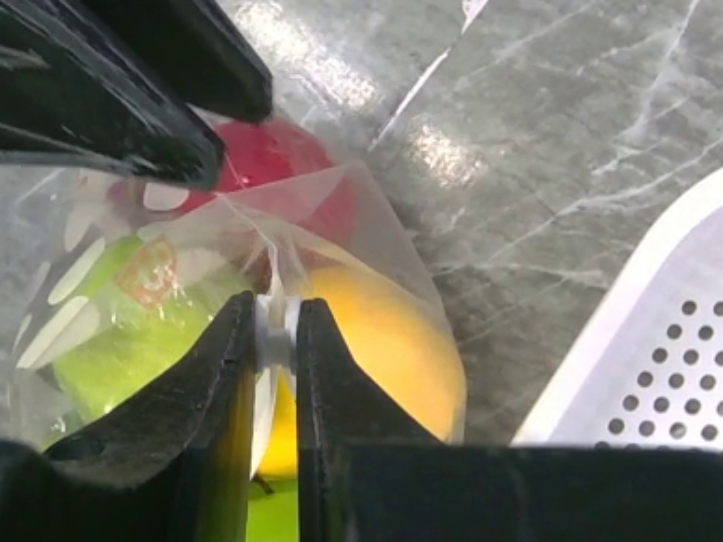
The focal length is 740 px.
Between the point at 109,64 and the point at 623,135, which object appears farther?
the point at 623,135

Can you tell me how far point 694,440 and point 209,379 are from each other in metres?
0.283

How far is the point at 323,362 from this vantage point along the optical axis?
10.7 centimetres

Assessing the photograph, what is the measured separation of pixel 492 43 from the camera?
34.5cm

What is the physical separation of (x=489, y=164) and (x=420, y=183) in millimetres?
33

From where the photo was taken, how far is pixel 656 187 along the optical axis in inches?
13.05

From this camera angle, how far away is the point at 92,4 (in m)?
0.149

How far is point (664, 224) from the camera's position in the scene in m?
0.250

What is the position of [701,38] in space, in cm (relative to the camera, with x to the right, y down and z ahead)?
(14.9, -10.3, 32.7)

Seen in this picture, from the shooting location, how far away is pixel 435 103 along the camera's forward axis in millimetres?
350

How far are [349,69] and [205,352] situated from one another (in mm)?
273

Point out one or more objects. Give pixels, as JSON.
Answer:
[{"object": "white zipper", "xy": [276, 345]}, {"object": "red apple", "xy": [293, 166]}, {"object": "orange citrus", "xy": [377, 328]}]

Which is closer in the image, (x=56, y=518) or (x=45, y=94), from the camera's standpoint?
(x=56, y=518)

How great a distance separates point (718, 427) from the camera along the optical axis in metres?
0.323

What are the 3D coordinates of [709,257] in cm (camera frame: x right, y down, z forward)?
(14.6, -0.6, 32.1)

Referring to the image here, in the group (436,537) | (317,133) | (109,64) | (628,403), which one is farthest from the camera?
(317,133)

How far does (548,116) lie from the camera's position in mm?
340
